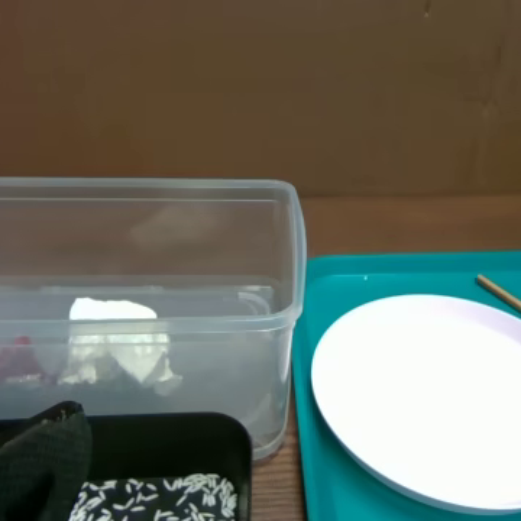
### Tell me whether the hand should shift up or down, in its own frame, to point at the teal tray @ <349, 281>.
To aim directly at the teal tray @ <349, 281>, the end effector must shift, in its own frame, down.

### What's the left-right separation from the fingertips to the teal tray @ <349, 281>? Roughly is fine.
To be in line with the teal tray @ <349, 281>, the fingertips should slide 3cm right.

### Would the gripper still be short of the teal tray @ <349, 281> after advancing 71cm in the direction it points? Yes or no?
No

